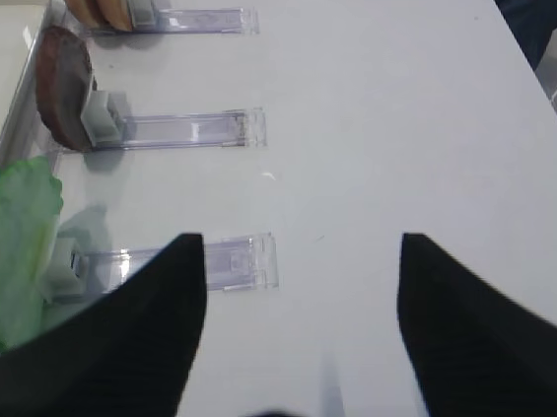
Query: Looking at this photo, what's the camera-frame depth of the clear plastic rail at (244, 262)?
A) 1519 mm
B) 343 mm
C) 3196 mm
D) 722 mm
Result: B
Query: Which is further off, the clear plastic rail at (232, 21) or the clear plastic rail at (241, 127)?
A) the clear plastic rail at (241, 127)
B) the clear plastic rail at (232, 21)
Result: B
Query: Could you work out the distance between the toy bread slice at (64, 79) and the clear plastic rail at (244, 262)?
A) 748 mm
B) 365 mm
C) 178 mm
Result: C
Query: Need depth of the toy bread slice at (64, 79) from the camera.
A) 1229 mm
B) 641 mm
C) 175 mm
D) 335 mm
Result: D
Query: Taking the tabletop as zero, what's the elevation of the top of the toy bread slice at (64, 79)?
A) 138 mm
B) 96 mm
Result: B
